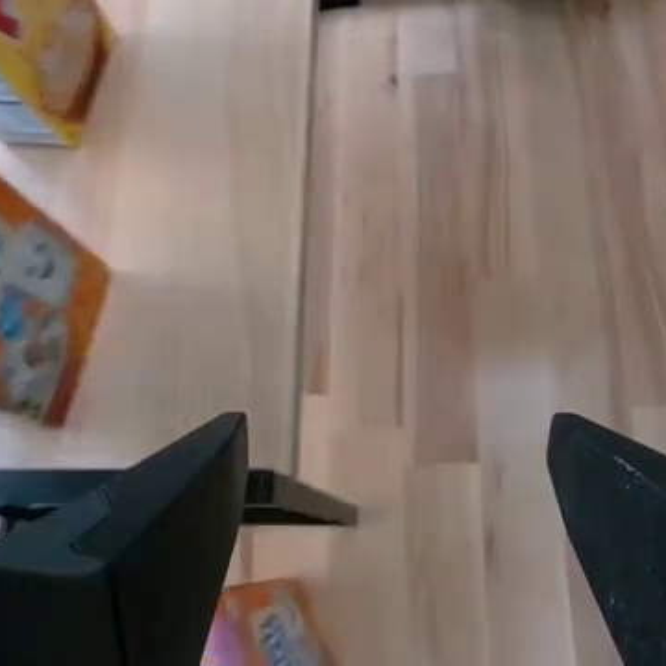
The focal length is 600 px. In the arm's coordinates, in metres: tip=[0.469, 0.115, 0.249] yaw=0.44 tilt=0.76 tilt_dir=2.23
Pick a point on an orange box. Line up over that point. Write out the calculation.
Orange box: at (263, 635)
Going straight down, the gripper lands at: (465, 539)
Gap right in the image ≈ -0.085 m
Gap up in the image ≈ -0.044 m
Image right, in the arm's axes = (cos(yaw), sin(yaw)) = (cos(0.44), sin(0.44)) = (0.905, 0.426)
Image up, in the arm's axes = (-sin(yaw), cos(yaw)) = (-0.426, 0.905)
Move = gap right × image right + gap up × image up = -0.085 × (0.905, 0.426) + (-0.044) × (-0.426, 0.905) = (-0.058, -0.076) m
Goal = tip + move = (0.469, 0.115) + (-0.058, -0.076) = (0.411, 0.039) m
Length of the move = √((-0.058)² + (-0.076)²) = 0.096 m
Lined up to begin with (within 0.02 m)? 0.096 ≥ 0.02, so no
